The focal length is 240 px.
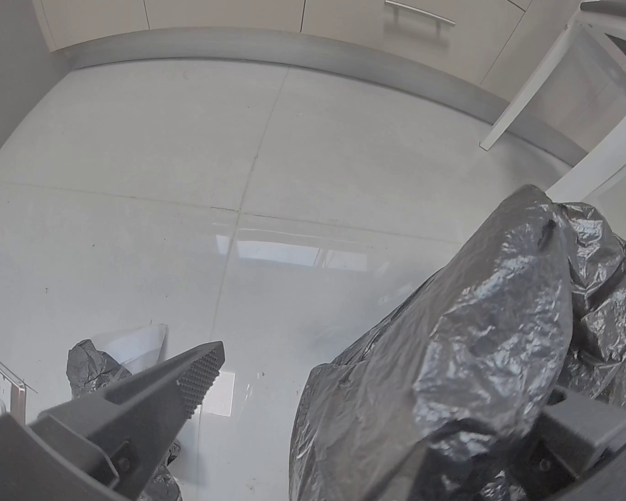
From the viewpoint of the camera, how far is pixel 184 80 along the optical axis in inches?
17.46

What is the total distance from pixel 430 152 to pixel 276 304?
432 mm

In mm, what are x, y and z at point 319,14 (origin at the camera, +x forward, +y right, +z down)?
(350, 6, -482)

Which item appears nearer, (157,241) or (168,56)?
(157,241)

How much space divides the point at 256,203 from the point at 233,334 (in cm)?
18.1

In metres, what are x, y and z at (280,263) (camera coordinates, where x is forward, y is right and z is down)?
(0.306, -0.042, 0.017)

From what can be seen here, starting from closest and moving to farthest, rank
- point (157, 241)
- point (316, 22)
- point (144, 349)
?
point (144, 349), point (157, 241), point (316, 22)

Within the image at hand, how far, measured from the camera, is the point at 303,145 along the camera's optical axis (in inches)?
15.63

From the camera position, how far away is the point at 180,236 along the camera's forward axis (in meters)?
0.301

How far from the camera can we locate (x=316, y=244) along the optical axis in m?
0.324

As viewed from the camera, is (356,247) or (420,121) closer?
(356,247)

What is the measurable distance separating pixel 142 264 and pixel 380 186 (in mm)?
379

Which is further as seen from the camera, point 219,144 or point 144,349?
point 219,144

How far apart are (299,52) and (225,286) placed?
56.4 cm

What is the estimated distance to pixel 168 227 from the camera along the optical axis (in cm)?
30.3

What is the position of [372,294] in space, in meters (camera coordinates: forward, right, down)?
(0.305, 0.077, 0.059)

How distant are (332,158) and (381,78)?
347 millimetres

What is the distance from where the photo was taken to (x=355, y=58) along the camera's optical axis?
465 mm

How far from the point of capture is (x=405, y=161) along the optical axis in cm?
41.8

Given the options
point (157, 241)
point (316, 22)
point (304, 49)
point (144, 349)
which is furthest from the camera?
point (304, 49)

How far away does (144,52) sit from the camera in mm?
448

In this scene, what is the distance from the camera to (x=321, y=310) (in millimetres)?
289

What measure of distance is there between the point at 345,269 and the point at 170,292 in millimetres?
227
